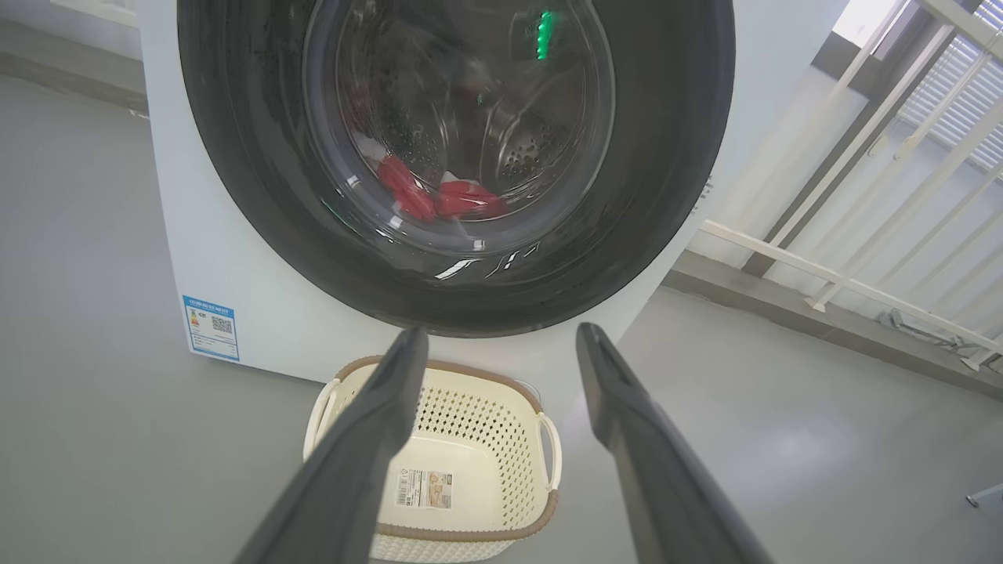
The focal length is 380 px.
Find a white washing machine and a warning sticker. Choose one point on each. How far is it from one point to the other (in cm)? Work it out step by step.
White washing machine: pixel (436, 157), depth ≈ 47.3 cm
Warning sticker: pixel (423, 486), depth ≈ 51.5 cm
Difference across the image ≈ 43.3 cm
Depth difference = 51.5 - 47.3 = 4.2 cm
Straight-line distance = sqrt(difference across the image^2 + depth difference^2) = sqrt(43.3^2 + 4.2^2) = 43.5 cm
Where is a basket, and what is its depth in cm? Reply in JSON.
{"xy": [468, 500], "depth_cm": 52.1}
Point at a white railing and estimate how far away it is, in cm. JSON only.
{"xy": [841, 276], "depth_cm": 146.3}
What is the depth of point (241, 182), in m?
0.37
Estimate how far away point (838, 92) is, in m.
1.13
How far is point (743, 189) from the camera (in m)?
1.30
